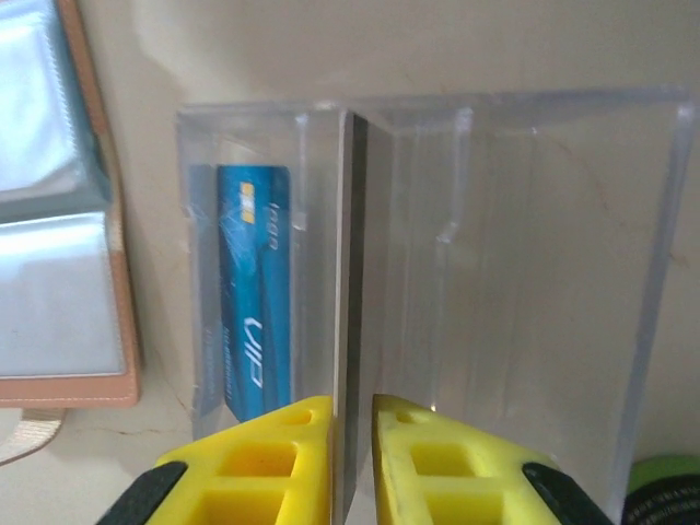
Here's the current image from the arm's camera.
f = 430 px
required lateral move for the light blue card: left
tool tip to the light blue card along axis (cm): 3.6
Cam-frame gripper up/down to face the light blue card: up
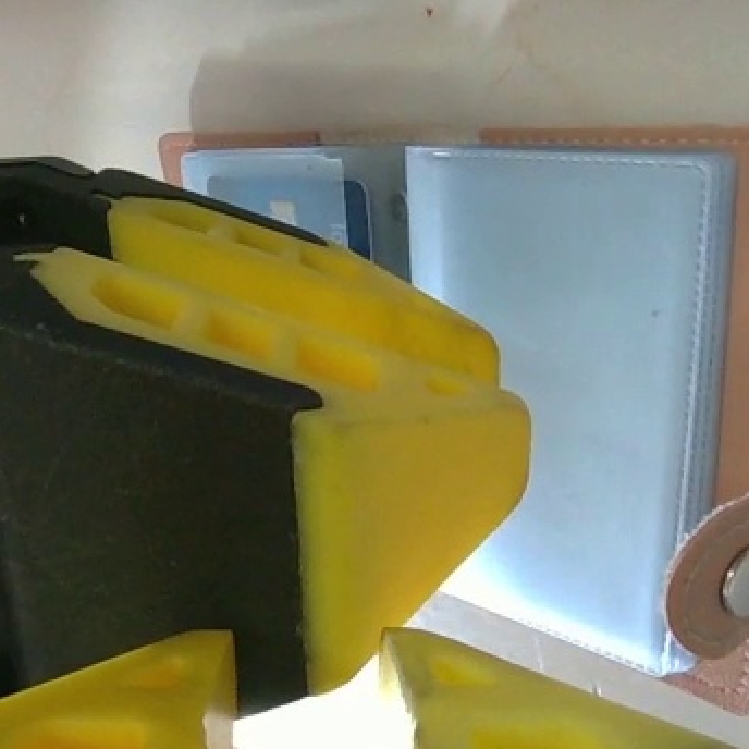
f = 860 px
tool tip to the blue credit card at <312, 203> along axis (cm): 11.7
Cam-frame gripper up/down to face the blue credit card at <312, 203>: up
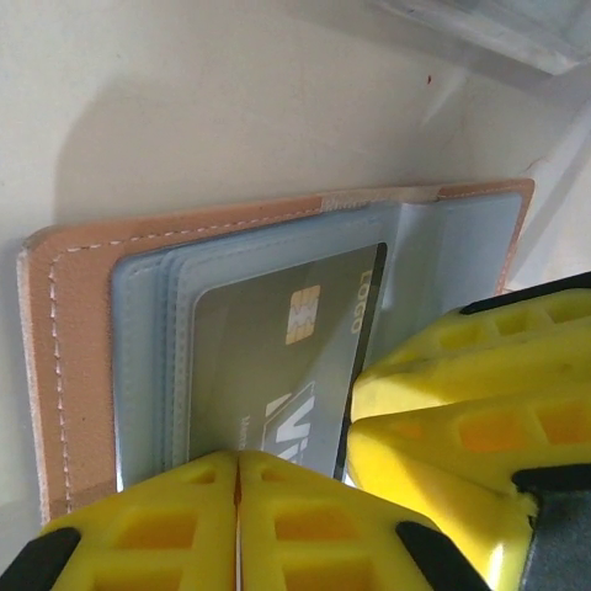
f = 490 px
tool tip to the black card at <266, 356> along axis (cm): 0.9
Cam-frame gripper up/down to face the black card at <266, 356>: up
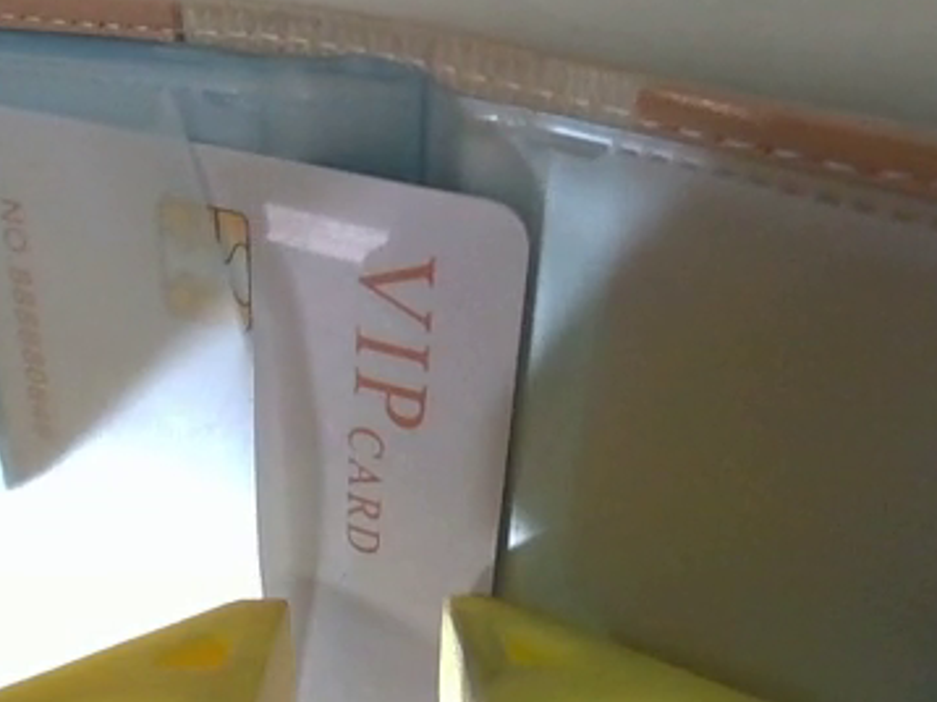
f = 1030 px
Cam-frame gripper up/down to face the white credit card at <399, 362>: up
